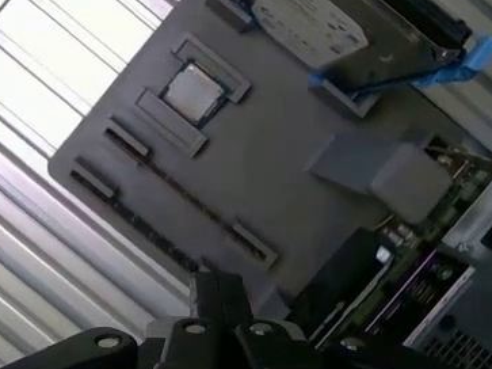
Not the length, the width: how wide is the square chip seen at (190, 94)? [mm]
roughly 34 mm
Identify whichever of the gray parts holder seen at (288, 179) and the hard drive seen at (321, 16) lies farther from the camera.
the gray parts holder
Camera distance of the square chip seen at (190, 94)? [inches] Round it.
roughly 14 in
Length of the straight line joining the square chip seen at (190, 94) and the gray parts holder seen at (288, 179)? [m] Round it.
roughly 0.09 m
